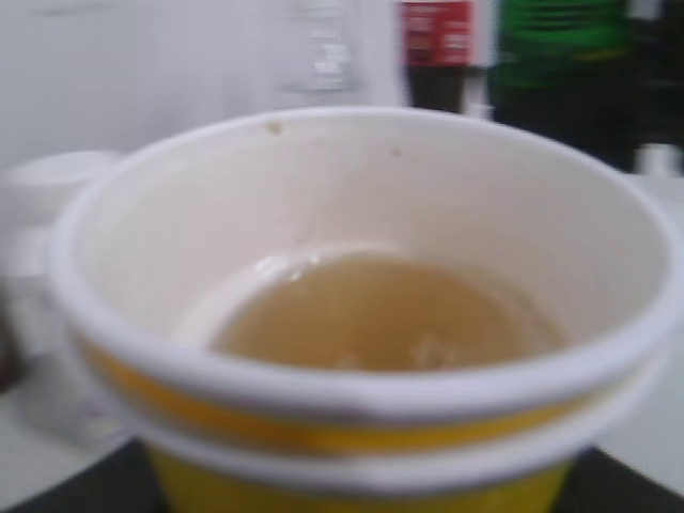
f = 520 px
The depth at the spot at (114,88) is 36 cm.
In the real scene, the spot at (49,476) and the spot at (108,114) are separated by 23 cm, point to point.
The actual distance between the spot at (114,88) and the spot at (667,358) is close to 36 cm.
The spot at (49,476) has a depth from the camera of 22 cm.
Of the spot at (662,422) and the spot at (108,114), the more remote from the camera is the spot at (108,114).
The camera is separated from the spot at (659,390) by 24 cm.
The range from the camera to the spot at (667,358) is 26 cm.
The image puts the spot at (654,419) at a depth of 23 cm.
